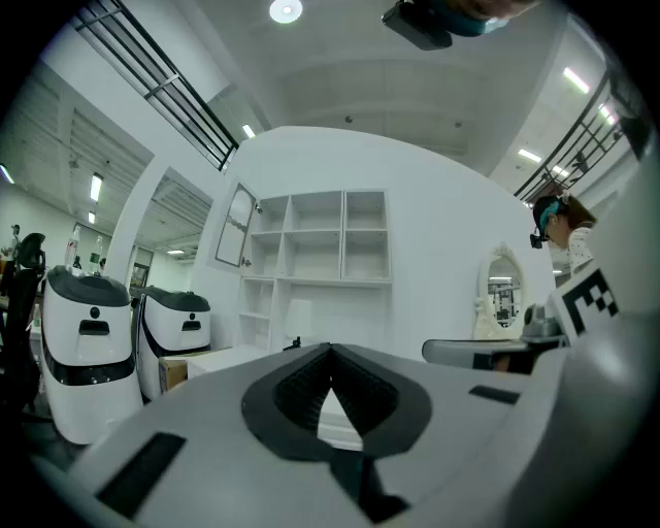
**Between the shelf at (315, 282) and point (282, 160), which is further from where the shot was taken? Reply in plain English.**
Farther: point (282, 160)

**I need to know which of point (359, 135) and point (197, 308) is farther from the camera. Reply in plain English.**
That's point (359, 135).

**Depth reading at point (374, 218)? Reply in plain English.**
Its depth is about 115.2 cm.

